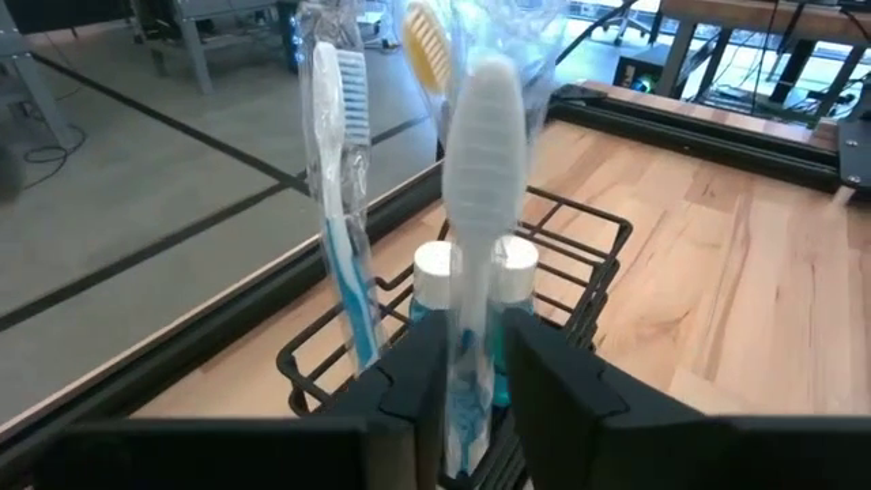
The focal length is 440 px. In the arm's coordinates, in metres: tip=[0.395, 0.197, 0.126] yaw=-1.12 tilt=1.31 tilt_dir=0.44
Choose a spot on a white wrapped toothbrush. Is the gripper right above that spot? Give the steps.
White wrapped toothbrush: at (483, 136)
Spot straight below the gripper: (479, 325)
Error right in the picture ≈ -0.002 m
Error up in the picture ≈ 0.004 m
Picture right, in the arm's axes = (cos(yaw), sin(yaw)) = (cos(-1.12), sin(-1.12)) = (0.436, -0.900)
Picture up, in the arm's axes = (-sin(yaw), cos(yaw)) = (0.900, 0.436)
Move = error right · picture right + error up · picture up = -0.002 · (0.436, -0.900) + 0.004 · (0.900, 0.436) = (0.003, 0.004) m
Goal = tip + move = (0.395, 0.197) + (0.003, 0.004) = (0.398, 0.201) m
Distance to move = √(0.003² + 0.004²) = 0.005 m
Lined up (within 0.02 m)? 0.005 < 0.02, so yes
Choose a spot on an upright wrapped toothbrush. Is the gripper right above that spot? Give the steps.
Upright wrapped toothbrush: at (342, 164)
Spot straight below the gripper: (479, 325)
Error right in the picture ≈ -0.041 m
Error up in the picture ≈ 0.052 m
Picture right, in the arm's axes = (cos(yaw), sin(yaw)) = (cos(-1.12), sin(-1.12)) = (0.436, -0.900)
Picture up, in the arm's axes = (-sin(yaw), cos(yaw)) = (0.900, 0.436)
Move = error right · picture right + error up · picture up = -0.041 · (0.436, -0.900) + 0.052 · (0.900, 0.436) = (0.029, 0.060) m
Goal = tip + move = (0.395, 0.197) + (0.029, 0.060) = (0.424, 0.257) m
Distance to move = √(0.029² + 0.060²) = 0.067 m
Lined up (within 0.02 m)? 0.067 ≥ 0.02, so no
